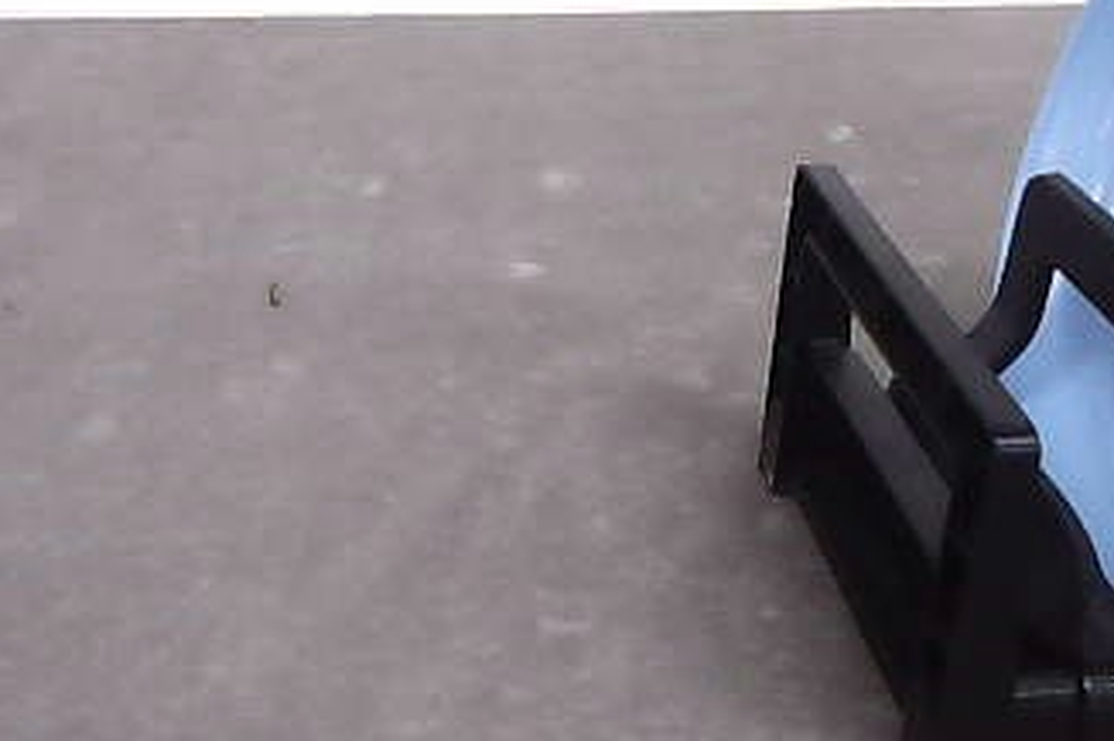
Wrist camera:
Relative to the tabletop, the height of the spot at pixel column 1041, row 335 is 4.3 centimetres.
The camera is 20.6 centimetres above the tabletop.
